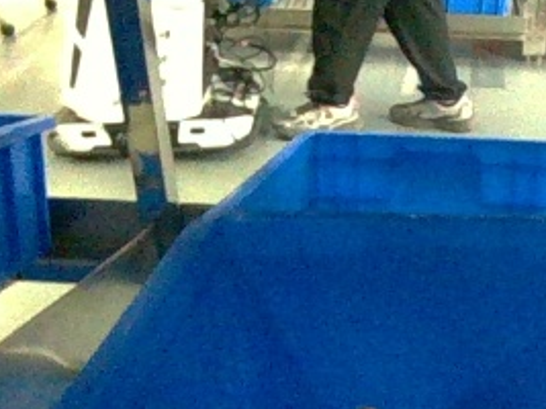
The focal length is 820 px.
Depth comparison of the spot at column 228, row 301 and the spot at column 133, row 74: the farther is the spot at column 133, row 74.
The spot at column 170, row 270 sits 481mm from the camera.
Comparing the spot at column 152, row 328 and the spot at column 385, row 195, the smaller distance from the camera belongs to the spot at column 152, row 328.
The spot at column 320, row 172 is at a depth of 974mm.
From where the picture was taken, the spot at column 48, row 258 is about 1087mm away.
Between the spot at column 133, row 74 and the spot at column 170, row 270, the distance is 524mm.
